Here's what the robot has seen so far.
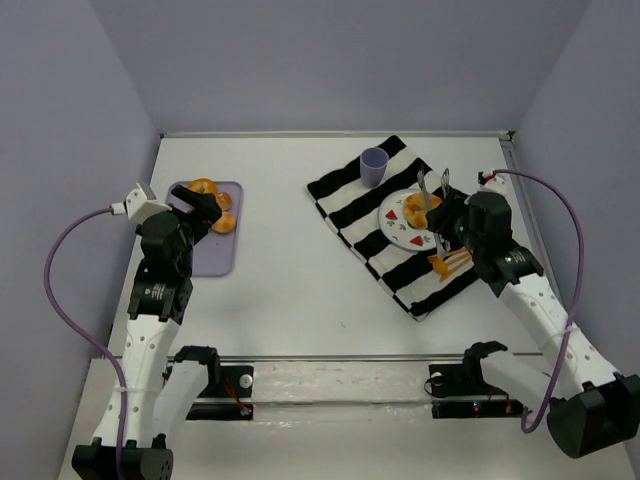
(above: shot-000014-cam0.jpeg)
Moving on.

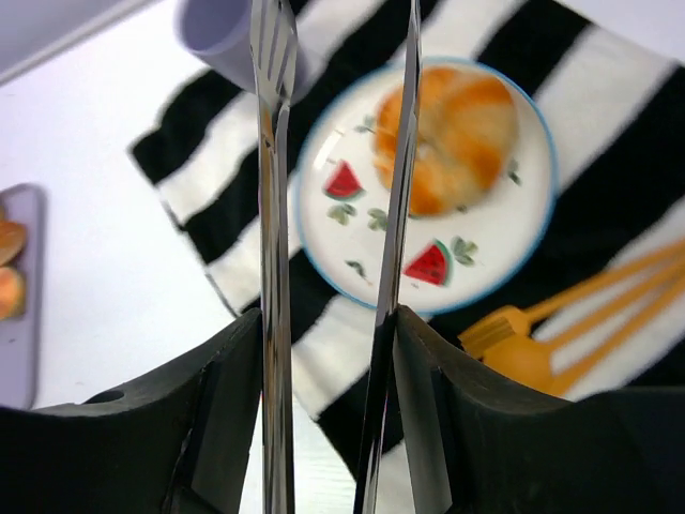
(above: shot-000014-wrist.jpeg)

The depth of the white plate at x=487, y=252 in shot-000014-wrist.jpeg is 0.31 m.
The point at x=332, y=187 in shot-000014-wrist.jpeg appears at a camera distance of 0.36 m.
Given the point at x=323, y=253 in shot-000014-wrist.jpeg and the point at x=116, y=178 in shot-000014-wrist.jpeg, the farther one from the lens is the point at x=116, y=178 in shot-000014-wrist.jpeg.
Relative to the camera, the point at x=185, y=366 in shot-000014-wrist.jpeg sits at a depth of 0.09 m.
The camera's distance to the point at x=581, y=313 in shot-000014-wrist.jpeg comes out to 0.28 m.
